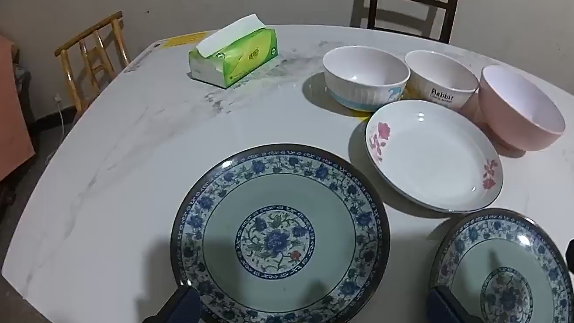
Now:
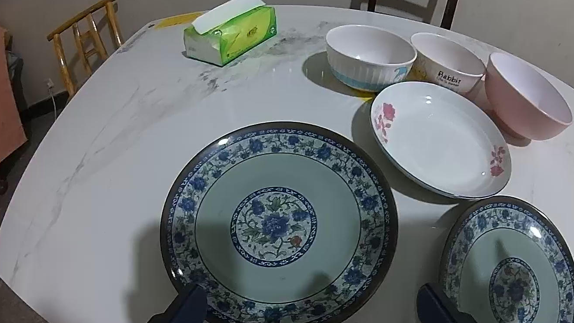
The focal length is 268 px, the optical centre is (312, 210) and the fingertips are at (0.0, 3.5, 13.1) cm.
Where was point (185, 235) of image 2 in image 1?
[194, 250]
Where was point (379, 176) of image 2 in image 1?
[373, 194]
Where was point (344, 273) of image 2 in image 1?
[340, 285]
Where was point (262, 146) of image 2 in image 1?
[264, 167]
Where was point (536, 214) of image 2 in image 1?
[528, 224]
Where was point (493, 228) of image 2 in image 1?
[484, 239]
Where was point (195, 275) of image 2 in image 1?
[203, 287]
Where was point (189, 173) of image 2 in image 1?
[196, 193]
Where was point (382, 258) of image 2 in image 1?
[375, 270]
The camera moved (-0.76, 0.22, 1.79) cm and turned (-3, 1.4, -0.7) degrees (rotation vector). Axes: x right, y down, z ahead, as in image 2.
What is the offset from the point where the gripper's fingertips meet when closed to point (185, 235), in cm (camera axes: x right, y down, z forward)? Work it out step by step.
Match in image 1: (194, 250)
Lens distortion: small
With the camera's turn undone = (194, 250) rotated by (3, -1.4, 0.7) degrees = (186, 235)
Disparity in x = 186 - 185 = 1 px, too small to triangulate
Depth by eye ≈ 20.9 cm
Right of the camera ≈ -10.8 cm
Down from the camera ≈ 2.2 cm
Offset = (right, down, depth) - fingertips = (-10.8, 2.2, 20.9) - (0.0, 3.5, 13.1) = (-10.8, -1.3, 7.8) cm
Would closing now pinch that exact spot? no
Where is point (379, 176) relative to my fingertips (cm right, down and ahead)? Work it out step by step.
Match in image 1: (373, 194)
Lens distortion: too large to triangulate
Depth by eye ≈ 22.8 cm
Right of the camera ≈ 5.9 cm
Down from the camera ≈ -3.0 cm
Offset = (right, down, depth) - fingertips = (5.9, -3.0, 22.8) - (0.0, 3.5, 13.1) = (5.9, -6.5, 9.7) cm
Would closing now pinch that exact spot? no
